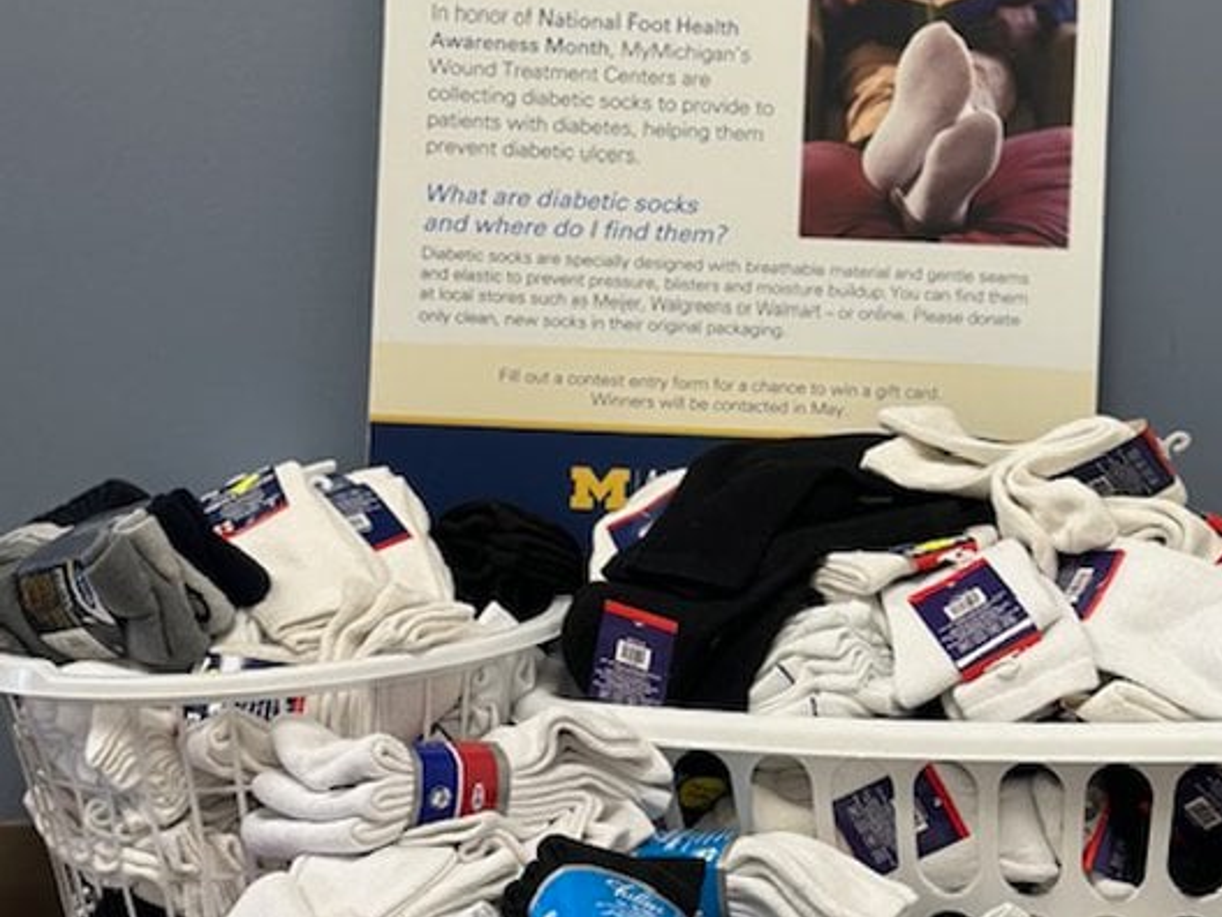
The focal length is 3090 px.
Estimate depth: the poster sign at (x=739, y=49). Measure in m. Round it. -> 2.2 m.
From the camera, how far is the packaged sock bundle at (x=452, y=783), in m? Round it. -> 1.8 m.
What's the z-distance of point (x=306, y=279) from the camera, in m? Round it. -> 2.3 m.
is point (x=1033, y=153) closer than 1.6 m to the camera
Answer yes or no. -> No.
